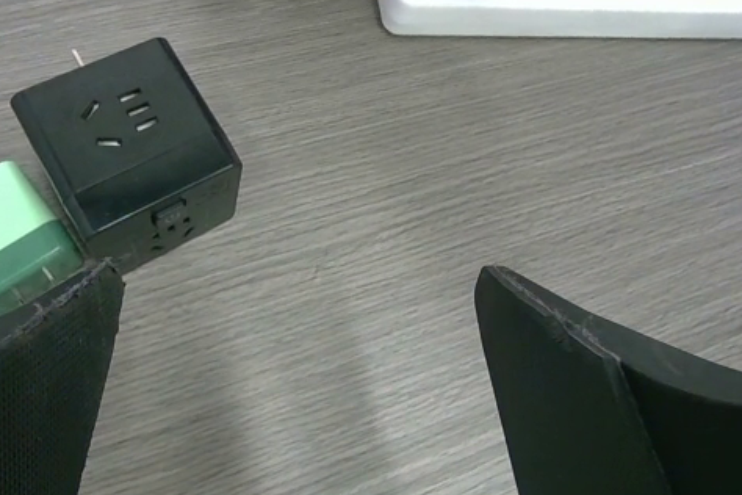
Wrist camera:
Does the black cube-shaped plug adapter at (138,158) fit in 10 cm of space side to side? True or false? true
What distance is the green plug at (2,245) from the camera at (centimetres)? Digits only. 21.8
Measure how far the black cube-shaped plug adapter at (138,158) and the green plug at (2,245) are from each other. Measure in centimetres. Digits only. 6.2
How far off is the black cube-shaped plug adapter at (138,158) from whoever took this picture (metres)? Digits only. 0.206
